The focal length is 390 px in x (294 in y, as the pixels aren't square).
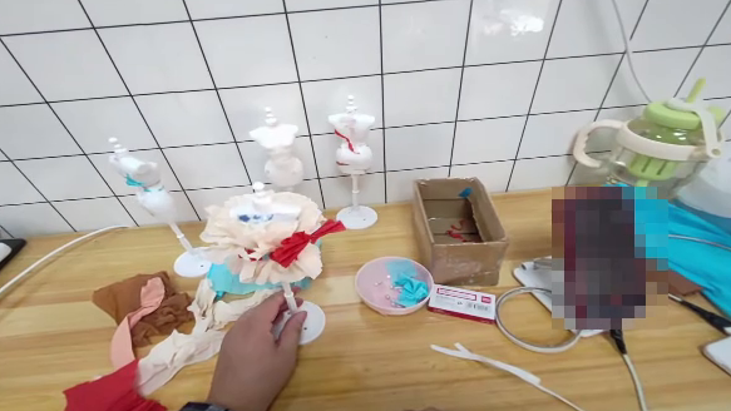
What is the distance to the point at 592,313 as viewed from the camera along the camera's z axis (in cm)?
44.4

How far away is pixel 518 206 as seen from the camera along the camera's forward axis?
2.235 feet

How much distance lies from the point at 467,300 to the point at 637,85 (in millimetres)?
414

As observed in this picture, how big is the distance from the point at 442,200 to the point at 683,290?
29.6cm

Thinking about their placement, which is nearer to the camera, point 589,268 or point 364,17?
point 364,17

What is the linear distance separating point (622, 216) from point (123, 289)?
56.6cm

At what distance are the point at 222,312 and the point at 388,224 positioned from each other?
0.926ft

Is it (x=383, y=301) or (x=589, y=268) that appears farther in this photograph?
(x=383, y=301)

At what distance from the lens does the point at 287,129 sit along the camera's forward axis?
1.424 ft

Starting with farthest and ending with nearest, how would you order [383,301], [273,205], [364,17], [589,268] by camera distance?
1. [383,301]
2. [589,268]
3. [364,17]
4. [273,205]

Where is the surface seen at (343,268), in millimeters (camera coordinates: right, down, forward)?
(-32, 107, 540)

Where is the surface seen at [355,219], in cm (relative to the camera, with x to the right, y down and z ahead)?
(-1.8, 2.5, 61.3)

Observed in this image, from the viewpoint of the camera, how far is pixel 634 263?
423 mm

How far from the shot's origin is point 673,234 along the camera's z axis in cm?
50.6

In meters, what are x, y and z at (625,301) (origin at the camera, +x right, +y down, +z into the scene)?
(0.254, 0.121, 0.431)

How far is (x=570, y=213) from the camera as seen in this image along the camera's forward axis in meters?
0.421

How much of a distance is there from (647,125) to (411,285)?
0.393 meters

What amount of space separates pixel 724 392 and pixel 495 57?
1.578 feet

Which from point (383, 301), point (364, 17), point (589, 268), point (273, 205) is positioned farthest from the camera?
point (383, 301)

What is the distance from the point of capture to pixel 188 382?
42.5cm

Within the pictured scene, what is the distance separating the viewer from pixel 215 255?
30.3 cm

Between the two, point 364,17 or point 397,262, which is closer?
point 364,17

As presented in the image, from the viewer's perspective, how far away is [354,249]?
57.4 centimetres
